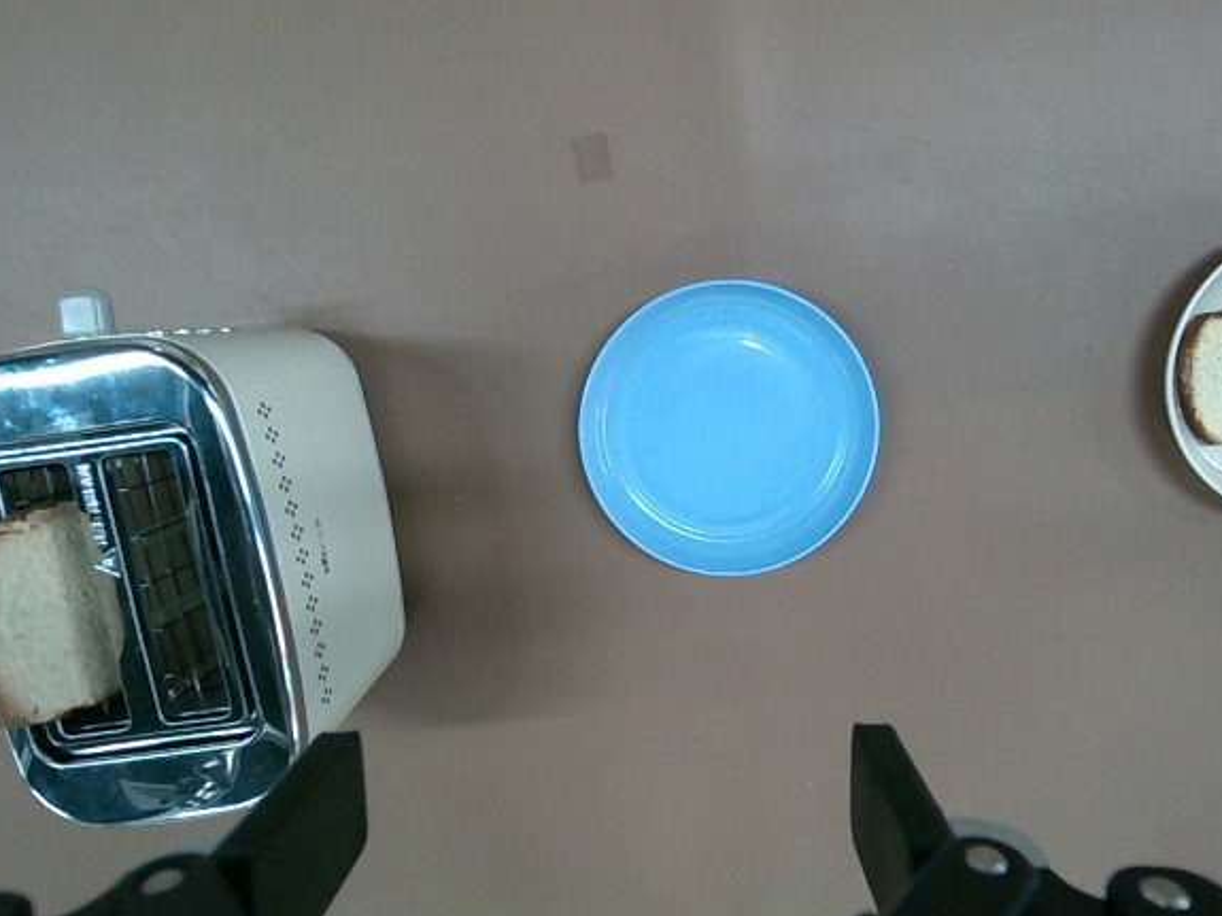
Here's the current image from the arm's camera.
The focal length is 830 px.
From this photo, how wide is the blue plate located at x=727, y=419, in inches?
7.8 inches
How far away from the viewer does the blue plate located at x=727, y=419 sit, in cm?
55.9 centimetres
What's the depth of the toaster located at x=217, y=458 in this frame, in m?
0.391 metres
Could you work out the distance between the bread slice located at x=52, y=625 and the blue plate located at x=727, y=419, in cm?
39.0 centimetres
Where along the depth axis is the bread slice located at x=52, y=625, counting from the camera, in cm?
39.2 centimetres
